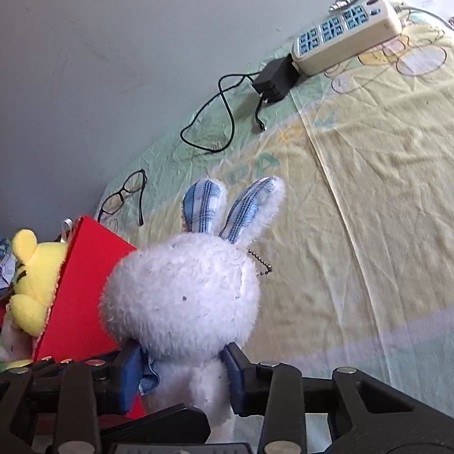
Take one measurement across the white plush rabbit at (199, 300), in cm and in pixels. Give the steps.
Physical size ≈ 6.1 cm
Edge pixels: (107, 280), (257, 313)
Size in pixels = √((257 − 107)² + (313 − 280)²) = 154 px
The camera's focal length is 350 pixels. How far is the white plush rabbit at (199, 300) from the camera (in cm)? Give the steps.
Distance from the camera = focal length × physical size / size in pixels = 350 × 6.1 / 154 = 13.9 cm
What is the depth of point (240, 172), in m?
0.427
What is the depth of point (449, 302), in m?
0.171
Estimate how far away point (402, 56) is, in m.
0.297
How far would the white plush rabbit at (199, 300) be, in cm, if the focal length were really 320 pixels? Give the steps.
Distance from the camera = focal length × physical size / size in pixels = 320 × 6.1 / 154 = 12.7 cm
